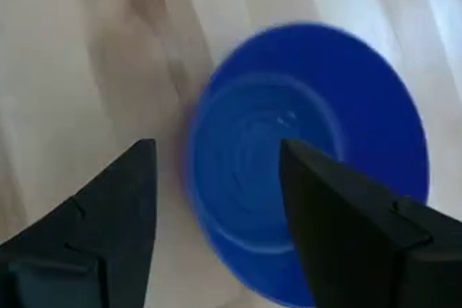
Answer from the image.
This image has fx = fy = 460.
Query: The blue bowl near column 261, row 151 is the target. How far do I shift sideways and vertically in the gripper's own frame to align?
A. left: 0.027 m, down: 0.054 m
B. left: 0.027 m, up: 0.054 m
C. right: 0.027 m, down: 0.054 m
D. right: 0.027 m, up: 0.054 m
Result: C
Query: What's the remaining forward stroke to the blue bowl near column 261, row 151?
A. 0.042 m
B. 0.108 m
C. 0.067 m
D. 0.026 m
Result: B
